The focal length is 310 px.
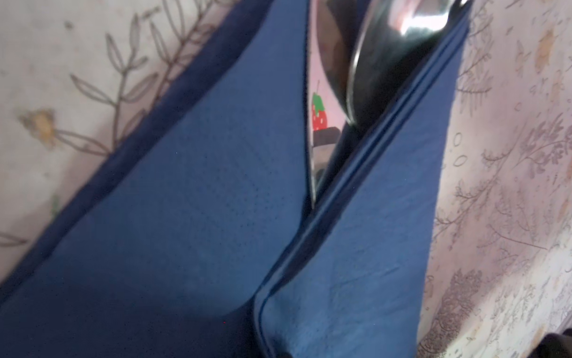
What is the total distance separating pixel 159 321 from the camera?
6.8 cm

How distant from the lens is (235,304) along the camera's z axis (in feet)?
0.26

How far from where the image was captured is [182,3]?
0.06 metres

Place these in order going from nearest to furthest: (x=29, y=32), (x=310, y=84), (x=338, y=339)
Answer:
(x=29, y=32) < (x=310, y=84) < (x=338, y=339)

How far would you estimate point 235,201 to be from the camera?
0.07 meters

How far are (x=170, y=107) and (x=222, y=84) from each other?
0.038ft

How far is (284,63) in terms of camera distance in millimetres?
73

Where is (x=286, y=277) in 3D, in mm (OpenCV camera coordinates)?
(0, 26, 86)

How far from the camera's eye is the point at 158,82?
6.1cm

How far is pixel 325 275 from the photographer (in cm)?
9.3

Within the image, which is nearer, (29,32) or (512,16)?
(29,32)

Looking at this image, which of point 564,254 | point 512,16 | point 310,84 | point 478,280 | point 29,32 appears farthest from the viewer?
point 564,254

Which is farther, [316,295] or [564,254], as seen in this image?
[564,254]

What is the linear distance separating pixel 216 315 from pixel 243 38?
6.0 centimetres

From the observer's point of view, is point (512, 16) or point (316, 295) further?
point (512, 16)

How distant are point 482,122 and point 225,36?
133 mm

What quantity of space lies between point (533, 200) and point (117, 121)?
26.4cm

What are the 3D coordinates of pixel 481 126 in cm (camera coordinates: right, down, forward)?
(9.0, -2.2, 14.9)

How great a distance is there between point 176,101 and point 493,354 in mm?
314

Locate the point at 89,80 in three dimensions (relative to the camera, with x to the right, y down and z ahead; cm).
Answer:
(-3.5, -1.6, 5.5)

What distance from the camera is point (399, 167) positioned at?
10.2cm

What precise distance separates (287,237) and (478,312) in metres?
0.19

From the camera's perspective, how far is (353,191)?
0.09 meters
